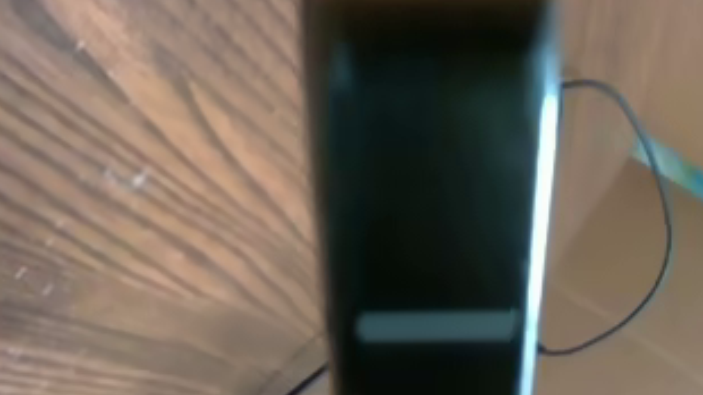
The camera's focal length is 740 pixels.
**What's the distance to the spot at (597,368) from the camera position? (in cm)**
Roughly 95.9 cm.

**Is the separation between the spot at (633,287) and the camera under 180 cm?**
Yes.

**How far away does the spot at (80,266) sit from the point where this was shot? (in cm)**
Roughly 21.2 cm.

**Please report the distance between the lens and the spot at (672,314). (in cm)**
Roughly 95.2 cm.

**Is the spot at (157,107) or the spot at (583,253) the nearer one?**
The spot at (157,107).

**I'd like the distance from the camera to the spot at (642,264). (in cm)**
Roughly 98.2 cm.

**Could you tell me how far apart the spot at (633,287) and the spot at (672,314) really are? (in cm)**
Roughly 6.3 cm.

